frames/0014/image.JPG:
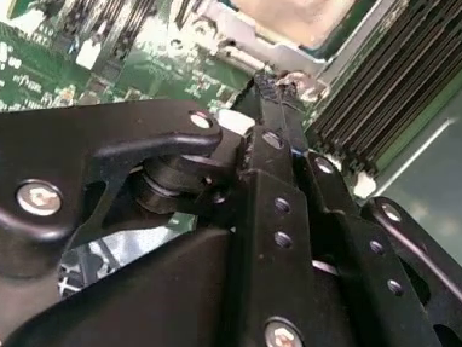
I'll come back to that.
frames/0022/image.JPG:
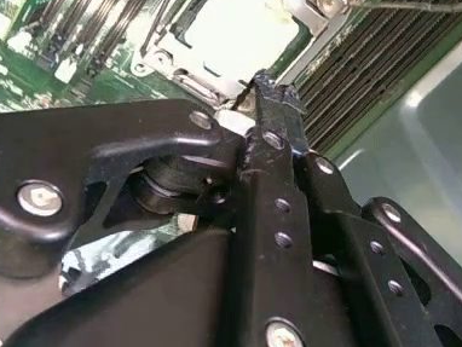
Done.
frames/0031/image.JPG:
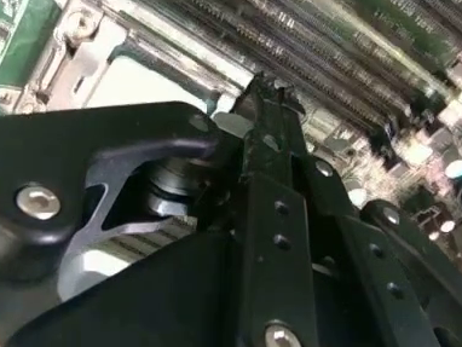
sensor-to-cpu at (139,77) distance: 16.9 centimetres
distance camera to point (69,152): 8.3 centimetres
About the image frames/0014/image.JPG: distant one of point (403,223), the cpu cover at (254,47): The cpu cover at (254,47)
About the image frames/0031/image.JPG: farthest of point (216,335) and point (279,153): Point (279,153)
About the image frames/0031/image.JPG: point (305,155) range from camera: 12.8 centimetres
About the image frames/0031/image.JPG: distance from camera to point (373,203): 12.0 centimetres
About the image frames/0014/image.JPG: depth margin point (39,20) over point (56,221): 10.2 centimetres
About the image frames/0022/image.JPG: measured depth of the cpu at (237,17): 21.5 centimetres
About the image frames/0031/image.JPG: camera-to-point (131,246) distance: 24.0 centimetres
